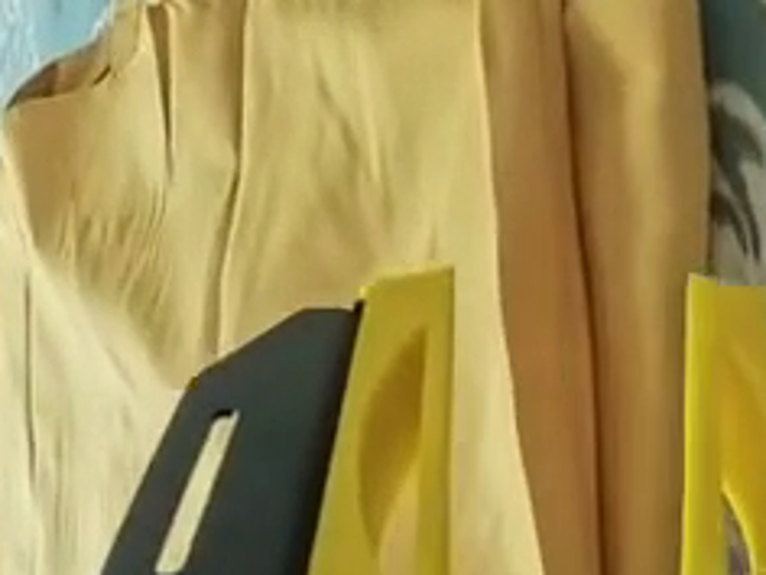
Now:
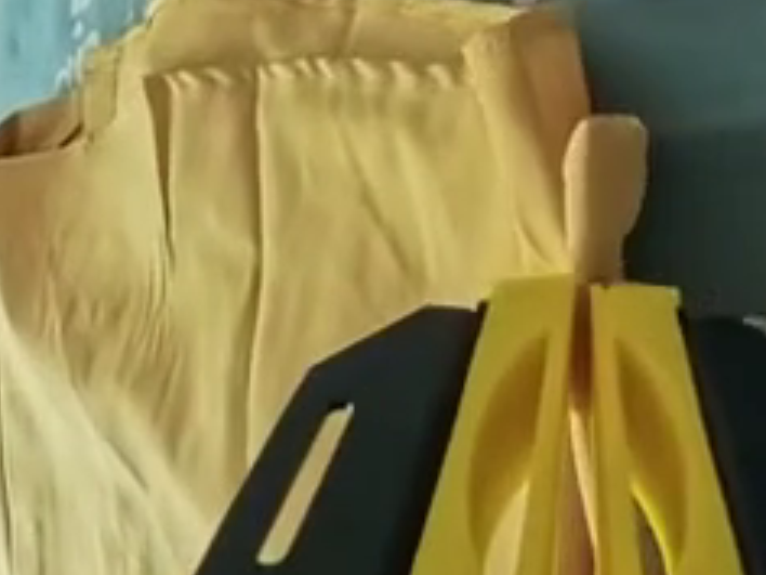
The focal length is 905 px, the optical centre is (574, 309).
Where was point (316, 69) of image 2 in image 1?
out of view
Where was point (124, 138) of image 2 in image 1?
[138, 68]
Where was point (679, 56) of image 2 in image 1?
out of view
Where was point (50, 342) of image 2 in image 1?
[67, 264]
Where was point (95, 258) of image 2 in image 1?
[111, 182]
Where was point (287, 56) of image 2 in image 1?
out of view
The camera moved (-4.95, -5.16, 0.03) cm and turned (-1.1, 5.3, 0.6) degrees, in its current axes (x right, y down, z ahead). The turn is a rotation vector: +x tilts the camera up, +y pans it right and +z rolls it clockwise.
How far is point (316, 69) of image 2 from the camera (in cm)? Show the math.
Same point in image 1: out of view, so can't triangulate
Depth ~ 34.8 cm
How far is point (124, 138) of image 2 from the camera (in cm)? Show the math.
Same point in image 1: (138, 68)
Lens distortion: too large to triangulate
Depth ~ 44.1 cm
